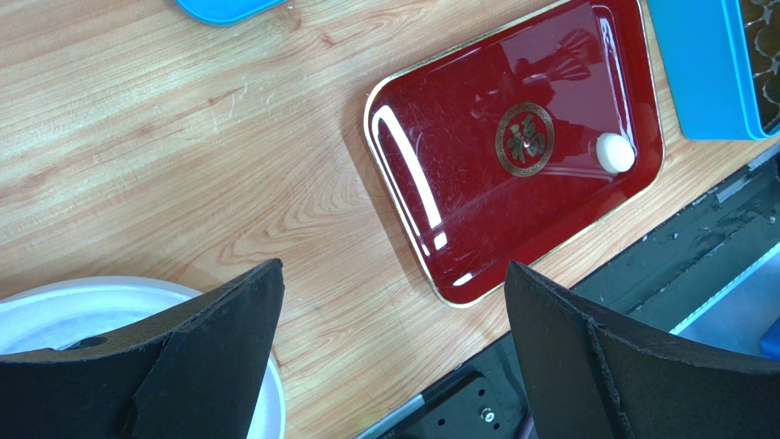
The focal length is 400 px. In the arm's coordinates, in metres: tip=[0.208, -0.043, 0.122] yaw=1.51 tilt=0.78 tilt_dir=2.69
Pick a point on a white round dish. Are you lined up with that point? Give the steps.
White round dish: at (55, 311)
Where the gripper would land if lowered straight down: (330, 224)
Offset right in the picture ≈ -0.143 m
Offset up in the picture ≈ -0.035 m
Picture right, in the arm's axes = (cos(yaw), sin(yaw)) = (cos(1.51), sin(1.51)) = (0.061, 0.998)
Picture up, in the arm's axes = (-sin(yaw), cos(yaw)) = (-0.998, 0.061)
Move = offset right × picture right + offset up × picture up = -0.143 × (0.061, 0.998) + (-0.035) × (-0.998, 0.061) = (0.026, -0.145) m
Goal = tip + move = (0.208, -0.043) + (0.026, -0.145) = (0.234, -0.188) m
Distance to move = √(0.026² + (-0.145)²) = 0.147 m
Lined up (within 0.02 m)? 0.147 ≥ 0.02, so no
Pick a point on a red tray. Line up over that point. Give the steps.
Red tray: at (458, 228)
Where the gripper would land if lowered straight down: (330, 224)
Offset right in the picture ≈ 0.095 m
Offset up in the picture ≈ -0.008 m
Picture right, in the arm's axes = (cos(yaw), sin(yaw)) = (cos(1.51), sin(1.51)) = (0.061, 0.998)
Picture up, in the arm's axes = (-sin(yaw), cos(yaw)) = (-0.998, 0.061)
Move = offset right × picture right + offset up × picture up = 0.095 × (0.061, 0.998) + (-0.008) × (-0.998, 0.061) = (0.014, 0.094) m
Goal = tip + move = (0.208, -0.043) + (0.014, 0.094) = (0.222, 0.051) m
Distance to move = √(0.014² + 0.094²) = 0.095 m
Lined up before the move (within 0.02 m)? 0.095 ≥ 0.02, so no
